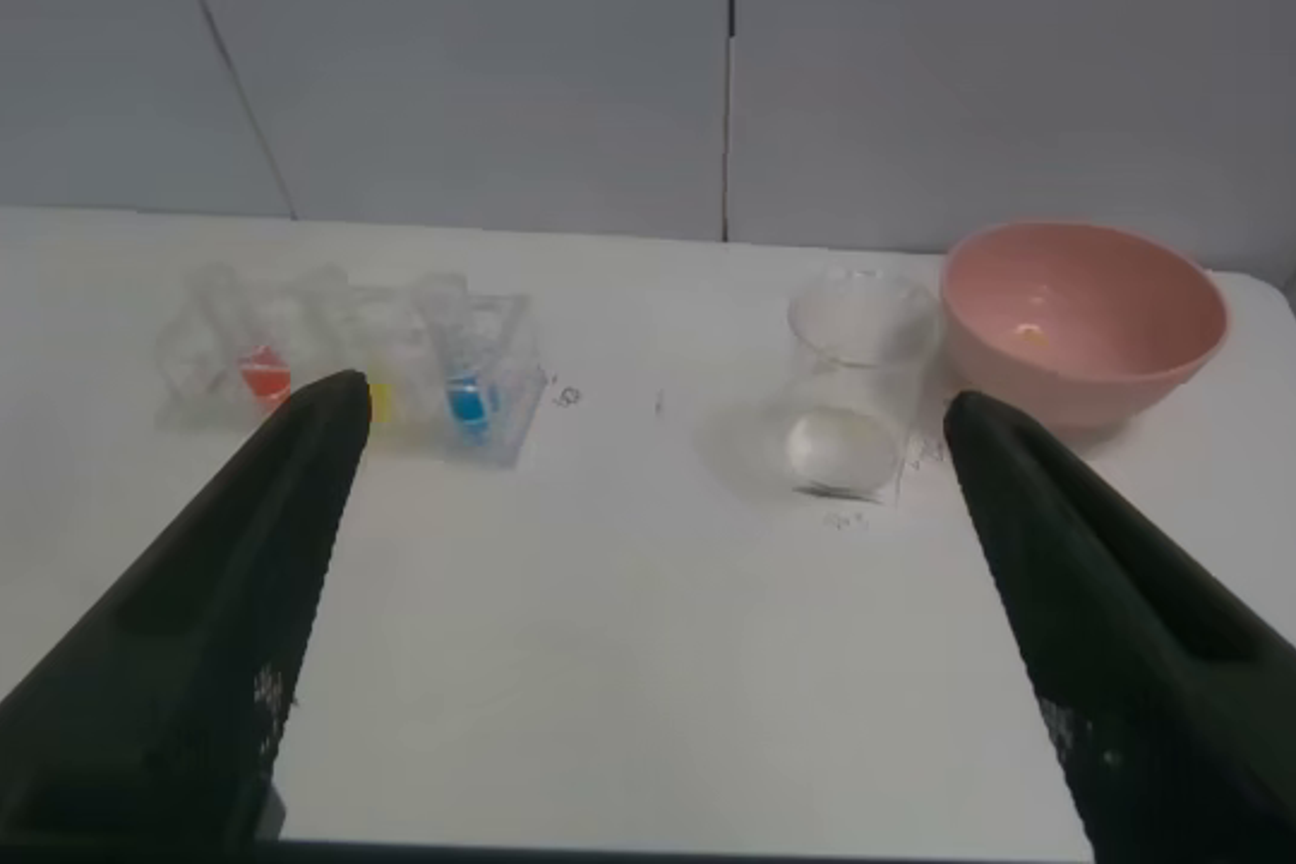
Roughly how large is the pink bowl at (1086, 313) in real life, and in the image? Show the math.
True size ≈ 14.6 cm
Edges: (949, 326), (1225, 326)
Size in the image = 1225 - 949 = 276 px
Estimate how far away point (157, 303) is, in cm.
65.5
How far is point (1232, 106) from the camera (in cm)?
47.7
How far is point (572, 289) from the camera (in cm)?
61.0
